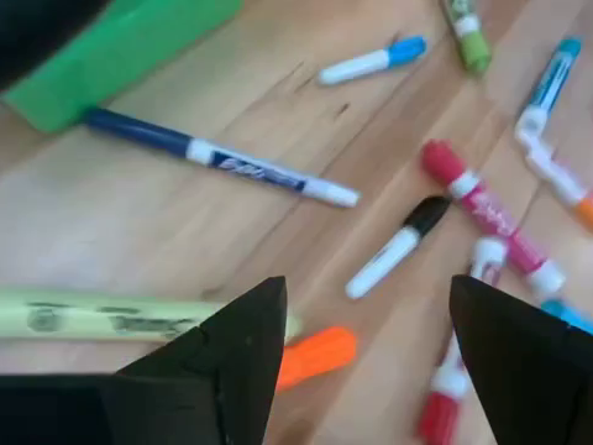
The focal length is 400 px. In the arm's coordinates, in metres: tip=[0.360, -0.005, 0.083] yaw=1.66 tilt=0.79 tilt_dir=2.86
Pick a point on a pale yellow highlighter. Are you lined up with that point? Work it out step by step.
Pale yellow highlighter: at (85, 314)
Where the gripper would land if it went straight down: (291, 334)
Gap right in the image: about -0.083 m
Gap up in the image: about 0.001 m
Image right, in the arm's axes = (cos(yaw), sin(yaw)) = (cos(1.66), sin(1.66)) = (-0.089, 0.996)
Image up, in the arm's axes = (-sin(yaw), cos(yaw)) = (-0.996, -0.089)
Move = gap right * image right + gap up * image up = -0.083 * (-0.089, 0.996) + 0.001 * (-0.996, -0.089) = (0.006, -0.083) m
Target = tip + move = (0.360, -0.005) + (0.006, -0.083) = (0.366, -0.088) m
Length of the move = sqrt(0.006^2 + (-0.083)^2) = 0.083 m
Lined up (within 0.02 m)? 0.083 >= 0.02, so no
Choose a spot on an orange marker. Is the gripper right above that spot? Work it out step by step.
Orange marker: at (316, 354)
Where the gripper would land if it went straight down: (291, 334)
Gap right in the image: about 0.010 m
Gap up in the image: about -0.010 m
Image right, in the arm's axes = (cos(yaw), sin(yaw)) = (cos(1.66), sin(1.66)) = (-0.089, 0.996)
Image up, in the arm's axes = (-sin(yaw), cos(yaw)) = (-0.996, -0.089)
Move = gap right * image right + gap up * image up = 0.010 * (-0.089, 0.996) + (-0.010) * (-0.996, -0.089) = (0.009, 0.011) m
Target = tip + move = (0.360, -0.005) + (0.009, 0.011) = (0.369, 0.006) m
Length of the move = sqrt(0.009^2 + 0.011^2) = 0.014 m
Lined up (within 0.02 m)? 0.014 < 0.02, so yes
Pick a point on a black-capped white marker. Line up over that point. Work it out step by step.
Black-capped white marker: at (395, 247)
Where the gripper would land if it went straight down: (291, 334)
Gap right in the image: about 0.054 m
Gap up in the image: about 0.046 m
Image right, in the arm's axes = (cos(yaw), sin(yaw)) = (cos(1.66), sin(1.66)) = (-0.089, 0.996)
Image up, in the arm's axes = (-sin(yaw), cos(yaw)) = (-0.996, -0.089)
Move = gap right * image right + gap up * image up = 0.054 * (-0.089, 0.996) + 0.046 * (-0.996, -0.089) = (-0.051, 0.050) m
Target = tip + move = (0.360, -0.005) + (-0.051, 0.050) = (0.309, 0.045) m
Length of the move = sqrt((-0.051)^2 + 0.050^2) = 0.071 m
Lined up before moving (within 0.02 m)? 0.071 >= 0.02, so no
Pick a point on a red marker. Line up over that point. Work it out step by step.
Red marker: at (489, 223)
Where the gripper would land if it went straight down: (291, 334)
Gap right in the image: about 0.119 m
Gap up in the image: about 0.069 m
Image right, in the arm's axes = (cos(yaw), sin(yaw)) = (cos(1.66), sin(1.66)) = (-0.089, 0.996)
Image up, in the arm's axes = (-sin(yaw), cos(yaw)) = (-0.996, -0.089)
Move = gap right * image right + gap up * image up = 0.119 * (-0.089, 0.996) + 0.069 * (-0.996, -0.089) = (-0.079, 0.112) m
Target = tip + move = (0.360, -0.005) + (-0.079, 0.112) = (0.281, 0.107) m
Length of the move = sqrt((-0.079)^2 + 0.112^2) = 0.137 m
Lined up before moving (within 0.02 m)? 0.137 >= 0.02, so no
